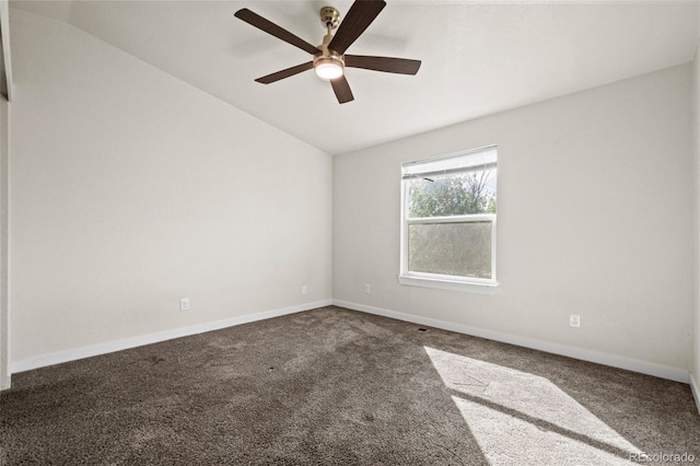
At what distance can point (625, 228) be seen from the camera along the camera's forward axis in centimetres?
258

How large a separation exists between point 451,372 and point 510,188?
1.88 meters

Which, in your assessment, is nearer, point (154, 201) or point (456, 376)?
point (456, 376)

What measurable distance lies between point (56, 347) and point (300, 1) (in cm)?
342

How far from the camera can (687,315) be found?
7.72ft

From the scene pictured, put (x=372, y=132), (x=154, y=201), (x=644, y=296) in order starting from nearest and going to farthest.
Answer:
(x=644, y=296), (x=154, y=201), (x=372, y=132)

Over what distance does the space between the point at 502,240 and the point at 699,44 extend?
75.3 inches

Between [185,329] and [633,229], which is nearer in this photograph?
[633,229]

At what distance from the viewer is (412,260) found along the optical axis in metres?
4.15

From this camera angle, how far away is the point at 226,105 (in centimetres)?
387

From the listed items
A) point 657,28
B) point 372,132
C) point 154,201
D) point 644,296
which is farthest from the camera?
point 372,132

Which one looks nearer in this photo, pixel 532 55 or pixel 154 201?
pixel 532 55

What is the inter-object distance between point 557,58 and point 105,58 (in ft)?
12.9

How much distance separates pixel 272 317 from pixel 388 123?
287 centimetres

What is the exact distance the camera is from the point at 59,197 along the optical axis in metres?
2.78

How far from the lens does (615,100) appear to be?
263cm

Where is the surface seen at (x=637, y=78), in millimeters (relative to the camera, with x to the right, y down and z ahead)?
(2269, -1223, 2539)

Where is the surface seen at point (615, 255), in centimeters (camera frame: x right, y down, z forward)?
(217, 18, 262)

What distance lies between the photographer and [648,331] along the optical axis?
98.0 inches

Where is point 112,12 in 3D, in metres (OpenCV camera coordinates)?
(-1.97, -1.82, 2.66)

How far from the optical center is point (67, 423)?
5.97 feet

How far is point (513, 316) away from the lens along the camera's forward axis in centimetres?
319

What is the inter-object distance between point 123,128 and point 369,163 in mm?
2865
